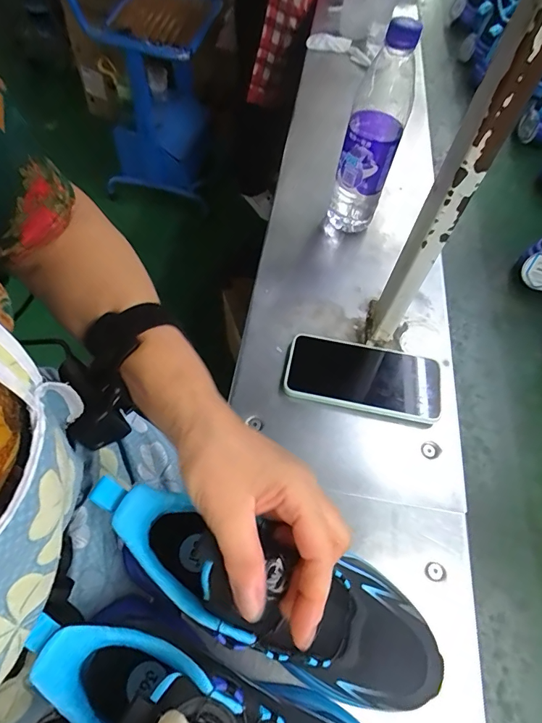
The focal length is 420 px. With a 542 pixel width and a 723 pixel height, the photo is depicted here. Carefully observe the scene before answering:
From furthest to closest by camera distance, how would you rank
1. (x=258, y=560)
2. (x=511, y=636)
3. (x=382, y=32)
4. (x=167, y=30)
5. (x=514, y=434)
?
(x=167, y=30) > (x=382, y=32) > (x=514, y=434) > (x=511, y=636) > (x=258, y=560)

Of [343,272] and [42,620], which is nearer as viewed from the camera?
[42,620]

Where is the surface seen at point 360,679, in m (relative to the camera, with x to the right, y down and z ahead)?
(0.058, 0.205, 0.270)

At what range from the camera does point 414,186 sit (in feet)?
2.45

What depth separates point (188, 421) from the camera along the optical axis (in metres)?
0.24

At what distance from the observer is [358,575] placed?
310 millimetres

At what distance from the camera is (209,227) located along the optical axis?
1467 mm

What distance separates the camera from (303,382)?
42.8 centimetres

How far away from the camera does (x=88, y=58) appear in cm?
154.4

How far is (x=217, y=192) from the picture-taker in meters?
1.60

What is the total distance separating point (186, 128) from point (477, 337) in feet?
4.58

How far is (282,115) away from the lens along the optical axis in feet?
3.81

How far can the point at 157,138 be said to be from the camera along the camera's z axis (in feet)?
4.44

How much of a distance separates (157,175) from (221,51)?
1.378 feet

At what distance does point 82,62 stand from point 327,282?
1660 mm

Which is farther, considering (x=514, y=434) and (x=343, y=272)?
(x=343, y=272)

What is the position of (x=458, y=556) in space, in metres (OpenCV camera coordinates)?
(0.163, 0.169, 0.363)

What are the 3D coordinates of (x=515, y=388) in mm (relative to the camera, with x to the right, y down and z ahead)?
(279, 31, 475)

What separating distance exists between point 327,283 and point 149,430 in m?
0.28

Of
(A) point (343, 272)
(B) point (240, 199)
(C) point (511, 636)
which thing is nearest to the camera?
(C) point (511, 636)

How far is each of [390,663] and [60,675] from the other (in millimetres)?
202

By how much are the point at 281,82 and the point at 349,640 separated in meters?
1.26

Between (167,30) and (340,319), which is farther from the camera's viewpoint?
(167,30)
